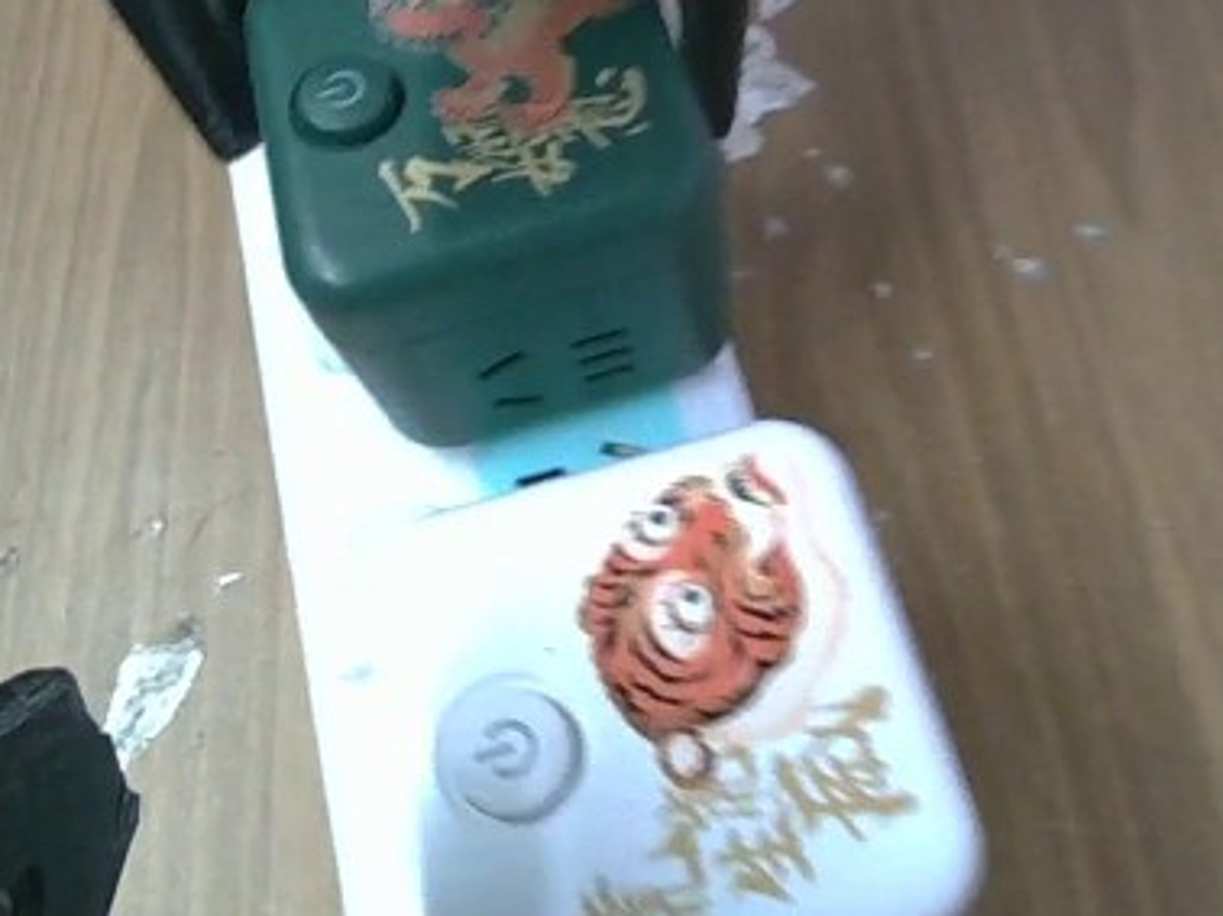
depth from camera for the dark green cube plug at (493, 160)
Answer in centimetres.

15.8 centimetres

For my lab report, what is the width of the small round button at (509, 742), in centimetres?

1.5 centimetres

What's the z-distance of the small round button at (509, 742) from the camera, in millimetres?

128 millimetres

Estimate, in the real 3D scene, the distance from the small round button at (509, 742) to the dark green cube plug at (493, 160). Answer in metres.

0.069 metres

